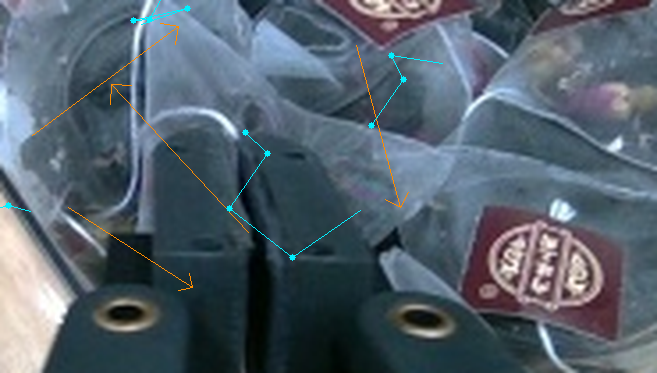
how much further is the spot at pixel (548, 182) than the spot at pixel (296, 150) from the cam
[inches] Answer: 1.1 inches
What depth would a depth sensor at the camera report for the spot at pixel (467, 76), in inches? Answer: 5.3 inches
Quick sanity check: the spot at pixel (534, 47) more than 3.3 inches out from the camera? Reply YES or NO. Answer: YES
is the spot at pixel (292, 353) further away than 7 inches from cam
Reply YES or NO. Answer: NO
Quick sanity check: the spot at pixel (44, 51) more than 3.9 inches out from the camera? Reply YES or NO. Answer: YES
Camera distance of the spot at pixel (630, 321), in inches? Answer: 4.4 inches
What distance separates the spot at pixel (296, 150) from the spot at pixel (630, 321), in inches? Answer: 2.0 inches
